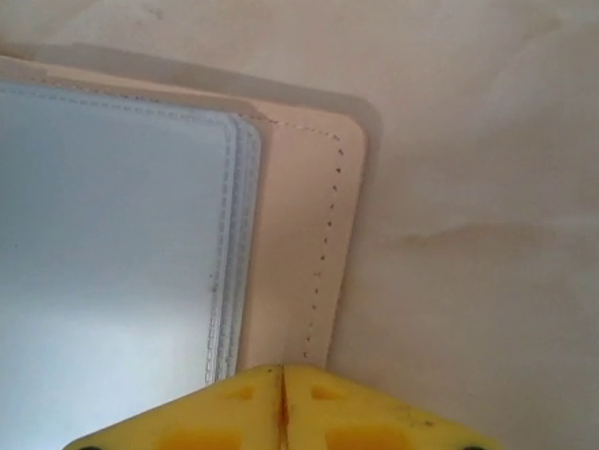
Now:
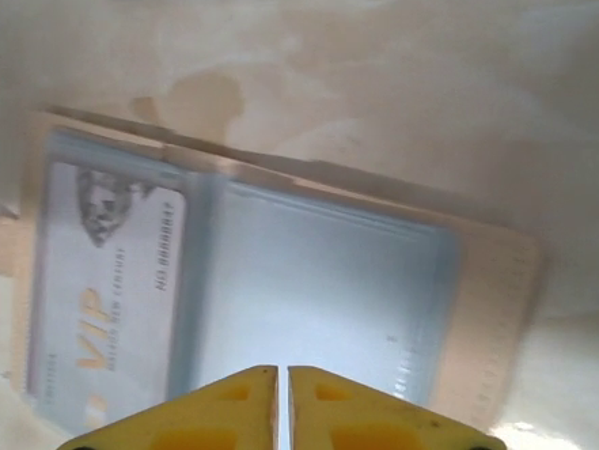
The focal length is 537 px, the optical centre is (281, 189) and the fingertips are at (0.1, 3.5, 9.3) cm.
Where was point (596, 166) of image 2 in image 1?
[468, 20]
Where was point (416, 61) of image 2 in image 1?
out of view
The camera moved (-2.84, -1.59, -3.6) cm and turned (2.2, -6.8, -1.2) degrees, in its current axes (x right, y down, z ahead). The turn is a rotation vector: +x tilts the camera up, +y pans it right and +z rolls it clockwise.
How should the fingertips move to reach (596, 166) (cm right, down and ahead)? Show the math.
Same point in image 1: (468, 20)
Lens distortion: small
With the camera's turn undone = (468, 20) rotated by (-2.2, 6.8, 1.2) degrees = (544, 39)
Shift in y = 39 − 166 = -127 px
Pixels from centre = 39 − 189 = -150 px
Depth = (focal length × move down − pixels from centre × move ahead) / shift = (537 × (-1.59) − (-150) × (-3.6)) / (-127) = (-853.83 − 540) / (-127) = -1393.83 / (-127) = 11.0 cm
Right of the camera = (x − centre x) × depth / focal length = (596 − 281) × 11.0 / 537 = 6.5 cm
Down from the camera = (y − centre y) × depth / focal length = (166 − 189) × 11.0 / 537 = -0.5 cm
From the fingertips = (right, down, depth) − fingertips = (6.5, -0.5, 11.0) − (0.1, 3.5, 9.3) = (6.4, -4.0, 1.7) cm
Is that point where the fingertips would close? no
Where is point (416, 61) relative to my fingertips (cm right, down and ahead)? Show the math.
Same point in image 1: out of view, so can't triangulate
Estimated depth ≈ 12.4 cm
Right of the camera = (x − centre x) × depth / focal length = (416 − 281) × 12.4 / 537 = 3.1 cm
Down from the camera = (y − centre y) × depth / focal length = (61 − 189) × 12.4 / 537 = -3.0 cm
From the fingertips = (right, down, depth) − fingertips = (3.1, -3.0, 12.4) − (0.1, 3.5, 9.3) = (3.0, -6.5, 3.1) cm
Is that point where the fingertips would close? no
